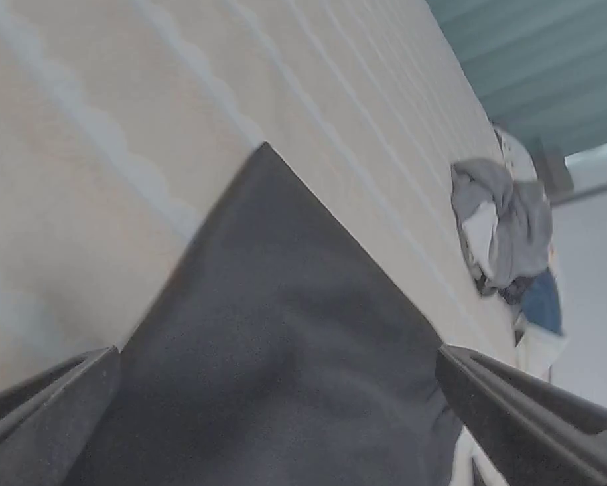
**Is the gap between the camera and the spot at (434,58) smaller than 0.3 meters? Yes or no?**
No

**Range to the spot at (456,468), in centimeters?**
35.4 centimeters or so.

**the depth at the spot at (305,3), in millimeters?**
The camera is 287 millimeters from the spot at (305,3).

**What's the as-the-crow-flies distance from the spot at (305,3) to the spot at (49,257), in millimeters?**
approx 316 millimeters

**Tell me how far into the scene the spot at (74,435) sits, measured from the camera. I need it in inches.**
That's 2.6 inches.

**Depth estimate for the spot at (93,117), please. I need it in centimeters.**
Approximately 12.7 centimeters.

